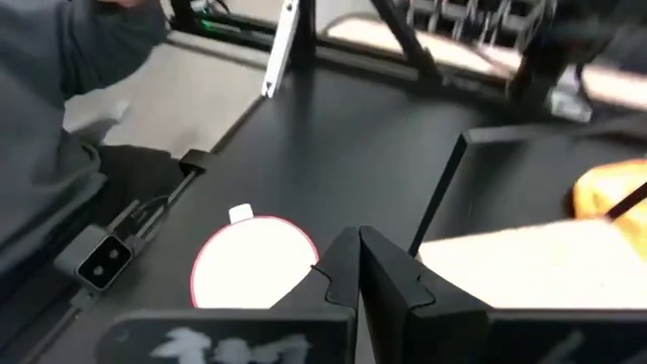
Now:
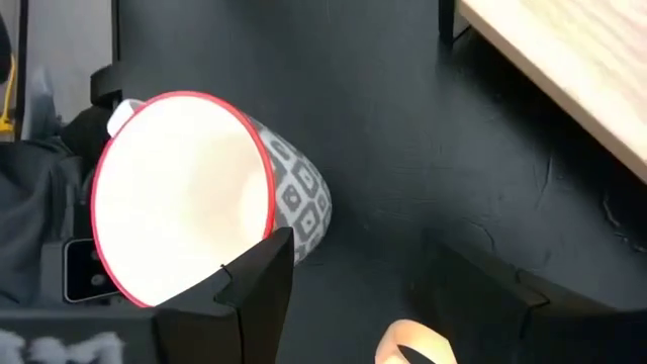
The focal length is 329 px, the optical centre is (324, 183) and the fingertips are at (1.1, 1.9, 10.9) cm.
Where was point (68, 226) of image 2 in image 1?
[115, 223]
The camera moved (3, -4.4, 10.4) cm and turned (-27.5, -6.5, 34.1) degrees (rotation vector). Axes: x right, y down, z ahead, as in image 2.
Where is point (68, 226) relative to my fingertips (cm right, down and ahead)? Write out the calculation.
In image 1: (115, 223)
Lens distortion: small
With the camera's turn undone = (115, 223) rotated by (27.5, 6.5, -34.1) degrees = (176, 167)
Parallax in x = 176 - 68 = 108 px
Pixels from centre = 176 - 324 = -148 px
Depth = (focal length * move right - pixels from centre * move ahead) / parallax = (329 * 3 - (-148) * 10.4) / 108 = (987 - (-1539.2)) / 108 = 2526.2 / 108 = 23.4 cm
Right of the camera ≈ -18.5 cm
Down from the camera ≈ 3.1 cm
From the fingertips = (right, down, depth) - fingertips = (-18.5, 3.1, 23.4) - (1.1, 1.9, 10.9) = (-19.6, 1.2, 12.5) cm
Between the fingers? no
